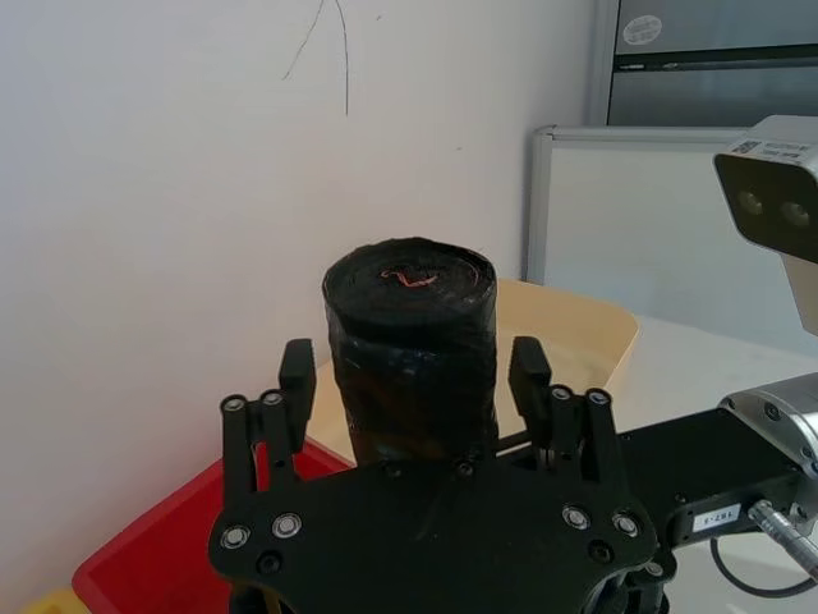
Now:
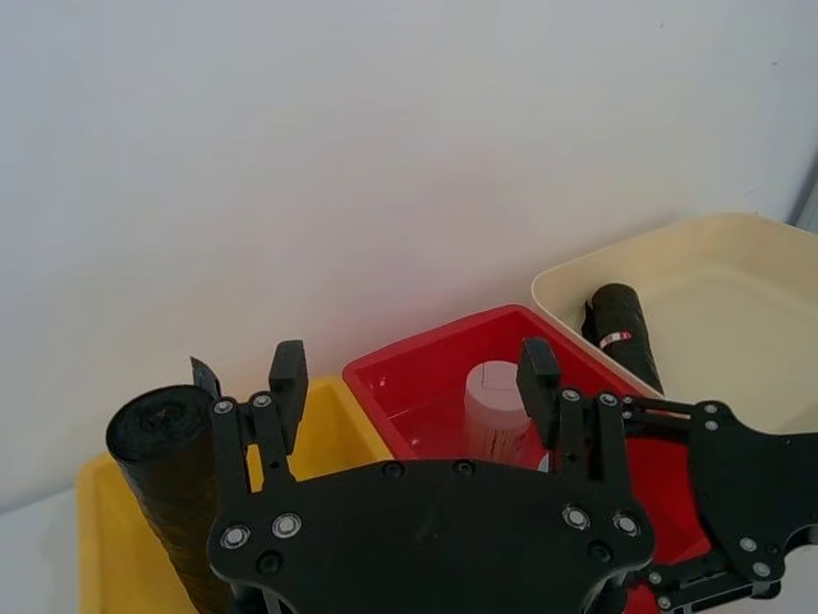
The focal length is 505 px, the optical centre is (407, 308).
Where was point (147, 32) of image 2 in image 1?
out of view
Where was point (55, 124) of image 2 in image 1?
out of view
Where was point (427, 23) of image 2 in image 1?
[82, 177]
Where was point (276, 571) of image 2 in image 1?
on the gripper
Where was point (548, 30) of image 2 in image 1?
[231, 159]
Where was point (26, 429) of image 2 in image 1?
out of view
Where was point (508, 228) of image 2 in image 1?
[247, 344]
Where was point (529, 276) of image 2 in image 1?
hidden
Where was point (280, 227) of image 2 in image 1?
out of view
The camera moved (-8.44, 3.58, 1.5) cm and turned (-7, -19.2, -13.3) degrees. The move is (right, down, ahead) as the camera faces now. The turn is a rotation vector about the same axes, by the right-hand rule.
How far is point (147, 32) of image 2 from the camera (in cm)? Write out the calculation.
Match in image 1: out of view, so can't triangulate
Depth ~ 27.9 cm
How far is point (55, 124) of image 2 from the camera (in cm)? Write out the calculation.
Match in image 1: out of view, so can't triangulate
Depth ~ 27.7 cm
